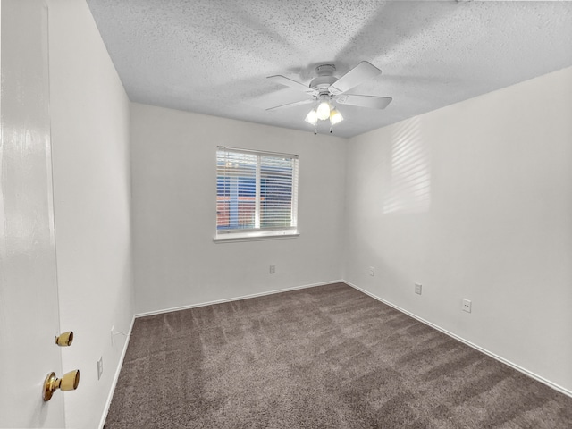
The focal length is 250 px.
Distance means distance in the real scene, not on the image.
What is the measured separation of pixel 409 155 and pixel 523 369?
219 cm

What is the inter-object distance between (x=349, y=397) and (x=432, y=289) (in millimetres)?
1577

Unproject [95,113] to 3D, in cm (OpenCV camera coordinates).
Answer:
(-109, -58, 140)

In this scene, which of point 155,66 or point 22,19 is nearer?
point 22,19

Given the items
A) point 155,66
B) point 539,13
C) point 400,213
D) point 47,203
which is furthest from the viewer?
point 400,213

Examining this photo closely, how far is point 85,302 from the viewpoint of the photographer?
1.18 meters

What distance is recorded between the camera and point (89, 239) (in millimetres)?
1272

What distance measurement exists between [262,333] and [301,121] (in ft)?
8.05

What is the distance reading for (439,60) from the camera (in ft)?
5.51

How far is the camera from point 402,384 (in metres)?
1.80

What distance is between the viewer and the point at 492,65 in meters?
1.73

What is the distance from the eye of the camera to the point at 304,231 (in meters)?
3.62

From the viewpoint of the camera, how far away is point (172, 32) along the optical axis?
145 cm

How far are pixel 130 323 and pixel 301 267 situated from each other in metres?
2.17

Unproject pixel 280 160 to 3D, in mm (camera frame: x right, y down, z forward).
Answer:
(-83, -775, 3514)

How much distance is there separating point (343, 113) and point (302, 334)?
7.87 feet

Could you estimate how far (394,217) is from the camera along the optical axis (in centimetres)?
312

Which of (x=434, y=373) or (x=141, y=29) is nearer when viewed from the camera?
(x=141, y=29)

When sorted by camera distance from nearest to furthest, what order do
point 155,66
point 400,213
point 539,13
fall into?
point 539,13 → point 155,66 → point 400,213

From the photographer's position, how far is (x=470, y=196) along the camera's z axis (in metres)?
2.31

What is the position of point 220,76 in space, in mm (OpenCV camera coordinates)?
(-526, -1106, 1963)

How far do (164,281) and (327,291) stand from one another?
2.15 meters
